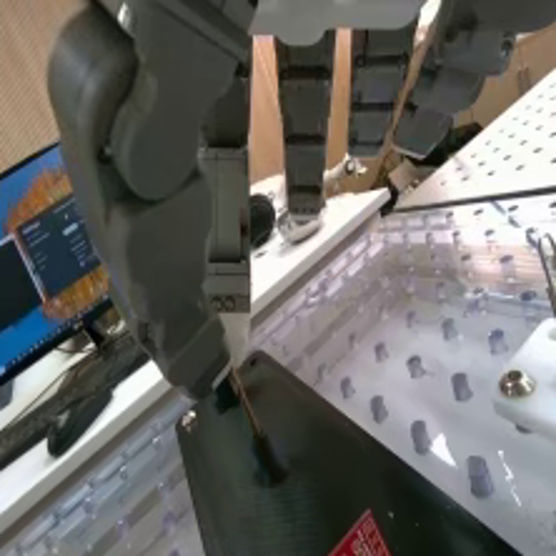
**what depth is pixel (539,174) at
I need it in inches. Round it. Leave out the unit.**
9

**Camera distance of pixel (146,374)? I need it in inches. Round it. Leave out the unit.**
23

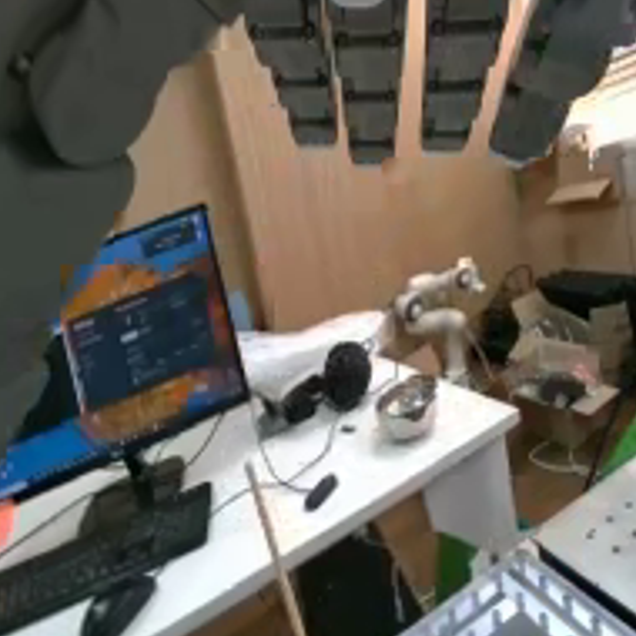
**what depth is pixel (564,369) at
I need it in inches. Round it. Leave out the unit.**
81

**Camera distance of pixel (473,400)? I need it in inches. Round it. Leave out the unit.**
32

